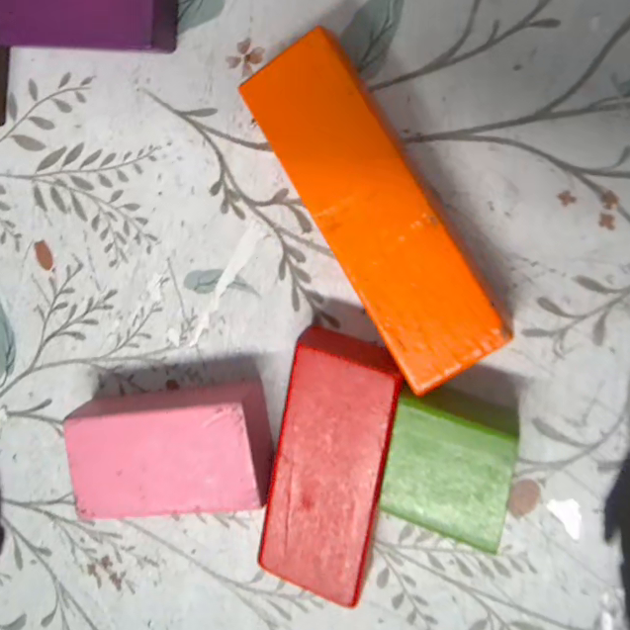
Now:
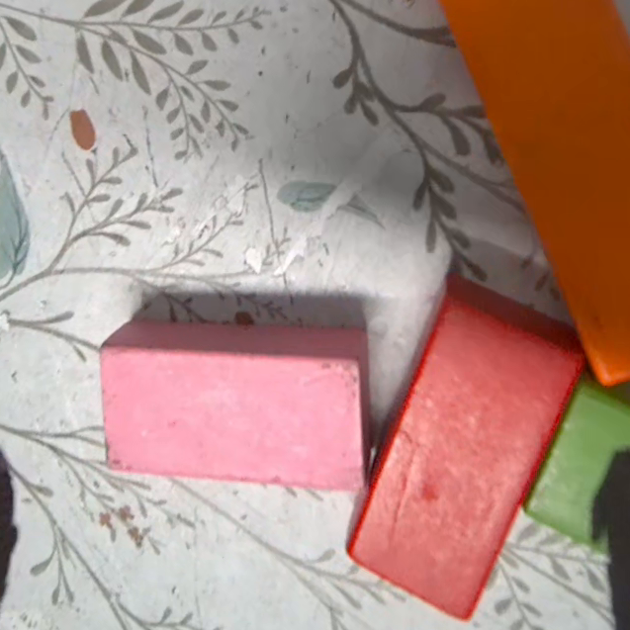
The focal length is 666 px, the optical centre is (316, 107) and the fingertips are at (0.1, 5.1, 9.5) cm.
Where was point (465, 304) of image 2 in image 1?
[309, 345]
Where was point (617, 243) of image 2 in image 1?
[404, 282]
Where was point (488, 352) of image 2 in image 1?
[330, 381]
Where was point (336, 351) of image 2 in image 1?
[227, 397]
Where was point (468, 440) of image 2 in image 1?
[328, 454]
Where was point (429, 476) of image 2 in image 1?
[305, 488]
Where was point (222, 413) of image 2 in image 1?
[153, 459]
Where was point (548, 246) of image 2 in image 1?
[359, 292]
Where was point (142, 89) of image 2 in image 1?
[81, 218]
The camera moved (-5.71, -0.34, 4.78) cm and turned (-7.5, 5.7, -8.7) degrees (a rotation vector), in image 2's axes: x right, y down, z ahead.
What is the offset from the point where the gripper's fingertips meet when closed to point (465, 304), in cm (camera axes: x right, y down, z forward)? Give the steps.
Same point in image 1: (309, 345)
Lens distortion: small
Without the rotation = (309, 345) rotated by (7.5, -5.7, 8.7) degrees = (216, 244)
Shift in x = 216 − 465 = -249 px
Pixels from centre = 216 − 316 = -100 px
Depth = (focal length × move right − pixels from centre × move ahead) / shift = (666 × (-5.71) − (-100) × 4.78) / (-249) = (-3802.86 − (-478)) / (-249) = -3324.86 / (-249) = 13.4 cm
Right of the camera ≈ 3.0 cm
Down from the camera ≈ 3.7 cm
Offset = (right, down, depth) − fingertips = (3.0, 3.7, 13.4) − (0.1, 5.1, 9.5) = (2.9, -1.4, 3.9) cm
Would the fingertips close on that exact spot? no
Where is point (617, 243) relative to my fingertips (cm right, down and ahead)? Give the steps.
Same point in image 1: (404, 282)
Lens distortion: small
Without the rotation = (404, 282) rotated by (7.5, -5.7, 8.7) degrees = (316, 197)
Shift in x = 316 − 617 = -301 px
Pixels from centre = 316 − 316 = 0 px
Depth = (focal length × move right − pixels from centre × move ahead) / shift = (666 × (-5.71) − 0 × 4.78) / (-301) = (-3802.86 − 0) / (-301) = -3802.86 / (-301) = 12.6 cm
Right of the camera ≈ 5.7 cm
Down from the camera ≈ 2.4 cm
Offset = (right, down, depth) − fingertips = (5.7, 2.4, 12.6) − (0.1, 5.1, 9.5) = (5.6, -2.7, 3.1) cm
Would the fingertips close on that exact spot? no
